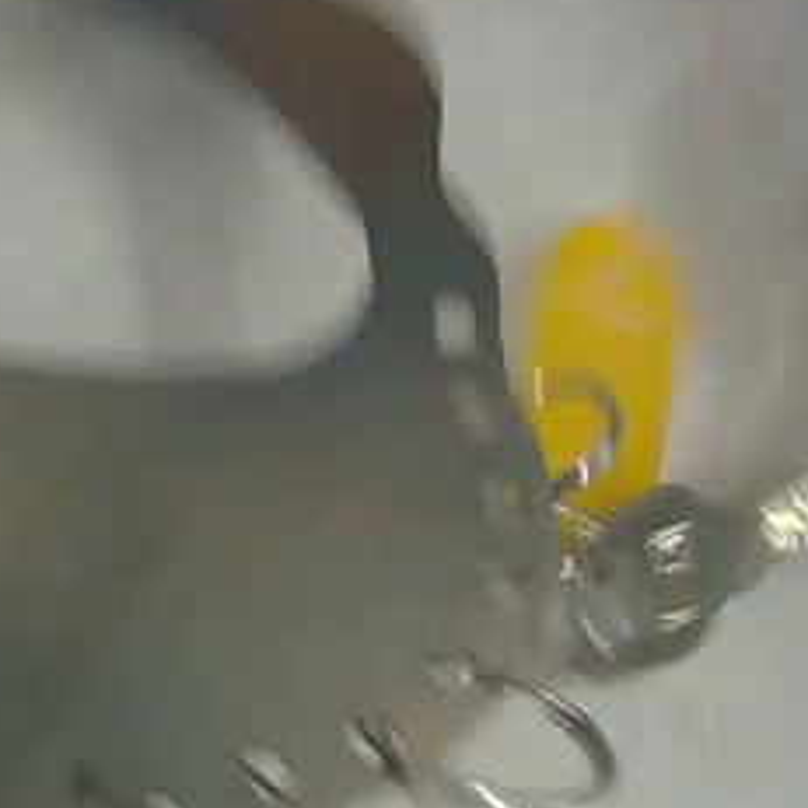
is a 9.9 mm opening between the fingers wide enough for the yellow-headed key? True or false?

false

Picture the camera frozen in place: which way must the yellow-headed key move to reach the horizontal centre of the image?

left

